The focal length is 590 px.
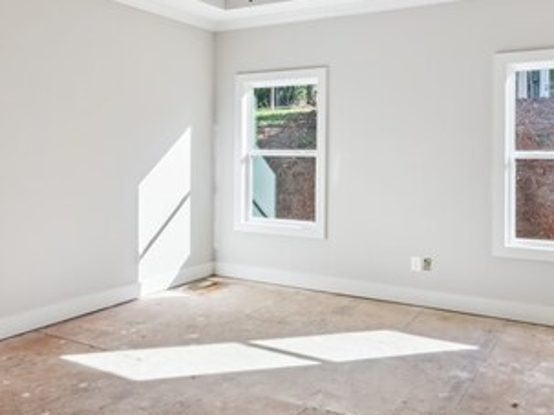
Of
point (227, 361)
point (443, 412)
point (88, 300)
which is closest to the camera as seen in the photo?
point (443, 412)

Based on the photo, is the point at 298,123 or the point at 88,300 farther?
the point at 298,123

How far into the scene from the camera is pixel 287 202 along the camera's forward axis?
19.0 feet

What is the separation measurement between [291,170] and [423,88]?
59.3 inches

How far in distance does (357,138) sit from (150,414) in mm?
3071

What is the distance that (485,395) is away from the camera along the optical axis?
3.31 m

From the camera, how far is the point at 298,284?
563 centimetres

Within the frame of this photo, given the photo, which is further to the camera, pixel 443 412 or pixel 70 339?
pixel 70 339

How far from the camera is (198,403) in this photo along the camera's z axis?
3.15 meters

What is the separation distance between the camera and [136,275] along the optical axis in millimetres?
5165

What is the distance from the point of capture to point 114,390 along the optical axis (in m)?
3.29

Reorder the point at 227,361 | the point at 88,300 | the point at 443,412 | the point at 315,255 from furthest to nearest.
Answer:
the point at 315,255 > the point at 88,300 > the point at 227,361 > the point at 443,412

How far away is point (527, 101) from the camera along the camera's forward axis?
4607 millimetres

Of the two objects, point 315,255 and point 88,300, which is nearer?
point 88,300

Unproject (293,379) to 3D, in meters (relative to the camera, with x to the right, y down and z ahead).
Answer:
(0.09, 0.97, 3.49)

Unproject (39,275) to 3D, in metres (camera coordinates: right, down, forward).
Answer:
(-1.74, 0.49, 4.30)

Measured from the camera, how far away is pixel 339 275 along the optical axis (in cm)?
544

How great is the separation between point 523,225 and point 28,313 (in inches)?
148

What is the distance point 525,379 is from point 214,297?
2.61 metres

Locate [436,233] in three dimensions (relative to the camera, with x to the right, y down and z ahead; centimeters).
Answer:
(129, 20, 495)

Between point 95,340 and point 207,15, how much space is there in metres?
3.11

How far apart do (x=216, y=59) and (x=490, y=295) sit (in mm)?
3361

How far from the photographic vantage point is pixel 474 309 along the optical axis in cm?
483
